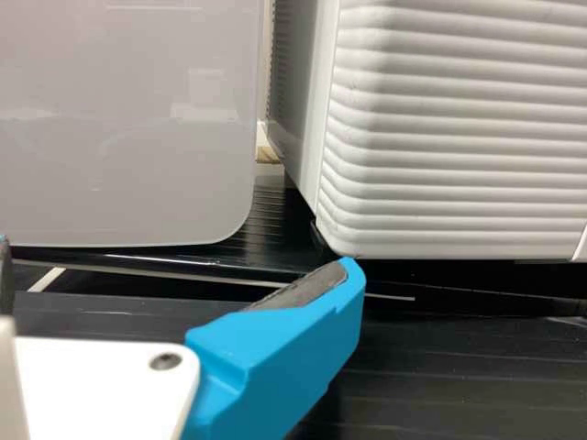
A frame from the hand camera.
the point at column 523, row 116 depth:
20 centimetres
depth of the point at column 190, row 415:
7 centimetres
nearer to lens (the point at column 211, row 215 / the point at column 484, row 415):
the point at column 484, row 415
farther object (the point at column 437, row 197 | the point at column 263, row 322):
the point at column 437, row 197
